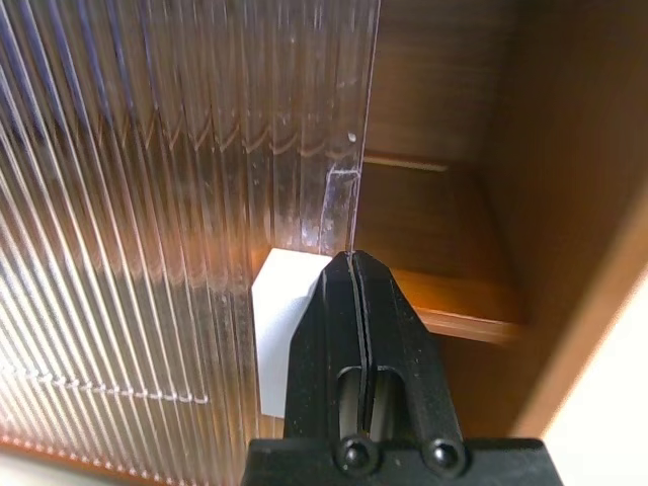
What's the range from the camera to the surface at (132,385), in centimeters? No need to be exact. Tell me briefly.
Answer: From the lens, the surface at (132,385) is about 20 centimeters away.
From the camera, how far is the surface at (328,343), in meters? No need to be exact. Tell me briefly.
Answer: Measured from the camera, the surface at (328,343) is 0.07 meters away.
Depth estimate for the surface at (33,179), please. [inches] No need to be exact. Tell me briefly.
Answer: Along the camera's viewing axis, the surface at (33,179) is 5 inches out.
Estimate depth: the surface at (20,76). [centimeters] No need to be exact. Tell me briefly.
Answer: In camera coordinates, the surface at (20,76) has a depth of 12 centimeters.
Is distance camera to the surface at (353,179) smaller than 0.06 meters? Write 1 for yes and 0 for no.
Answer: 0
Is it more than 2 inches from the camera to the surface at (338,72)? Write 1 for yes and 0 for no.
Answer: 1
